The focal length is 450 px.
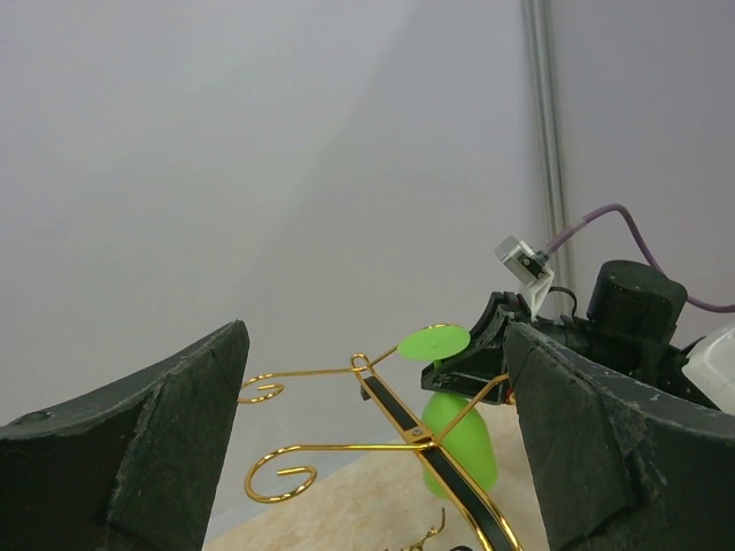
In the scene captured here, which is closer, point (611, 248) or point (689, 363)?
point (689, 363)

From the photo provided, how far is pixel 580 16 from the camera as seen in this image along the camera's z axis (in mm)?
760

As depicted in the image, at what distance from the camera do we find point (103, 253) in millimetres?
563

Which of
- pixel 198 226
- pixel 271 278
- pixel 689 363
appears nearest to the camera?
pixel 689 363

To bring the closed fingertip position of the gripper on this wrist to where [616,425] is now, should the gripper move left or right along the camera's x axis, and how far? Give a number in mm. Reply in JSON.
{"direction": "right", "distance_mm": 43}

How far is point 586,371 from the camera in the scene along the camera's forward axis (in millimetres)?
99

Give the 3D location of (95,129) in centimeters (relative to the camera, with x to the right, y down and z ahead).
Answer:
(-33.6, -17.8, 53.7)

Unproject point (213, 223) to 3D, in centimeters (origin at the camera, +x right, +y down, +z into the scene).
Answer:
(-22.2, -7.3, 62.0)

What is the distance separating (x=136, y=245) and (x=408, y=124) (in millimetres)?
452

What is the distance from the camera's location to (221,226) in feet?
2.054

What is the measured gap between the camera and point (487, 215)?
850mm

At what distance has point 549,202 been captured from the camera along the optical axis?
901mm

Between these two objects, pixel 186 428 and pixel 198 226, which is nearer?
pixel 186 428

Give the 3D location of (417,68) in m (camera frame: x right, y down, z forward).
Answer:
(0.072, -0.342, 0.734)

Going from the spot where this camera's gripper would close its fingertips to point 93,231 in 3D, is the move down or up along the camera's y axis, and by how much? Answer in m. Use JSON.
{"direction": "up", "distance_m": 0.075}

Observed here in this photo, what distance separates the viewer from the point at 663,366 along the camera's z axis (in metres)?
0.383

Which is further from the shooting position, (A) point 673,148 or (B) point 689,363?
(A) point 673,148

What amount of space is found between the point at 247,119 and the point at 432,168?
31.9 cm

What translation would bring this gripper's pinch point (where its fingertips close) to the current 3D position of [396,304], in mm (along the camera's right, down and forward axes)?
(39, 31, 635)

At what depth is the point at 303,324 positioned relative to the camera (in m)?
0.708

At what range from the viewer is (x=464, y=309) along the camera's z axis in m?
0.858

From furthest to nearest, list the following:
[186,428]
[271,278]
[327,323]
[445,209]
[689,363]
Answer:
[445,209]
[327,323]
[271,278]
[689,363]
[186,428]

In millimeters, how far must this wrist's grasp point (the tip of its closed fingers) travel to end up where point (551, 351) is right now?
57

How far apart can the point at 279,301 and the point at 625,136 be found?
637 mm

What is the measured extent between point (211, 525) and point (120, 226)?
0.460m

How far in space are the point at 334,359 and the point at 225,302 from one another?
0.671ft

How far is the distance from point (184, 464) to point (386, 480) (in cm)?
64.9
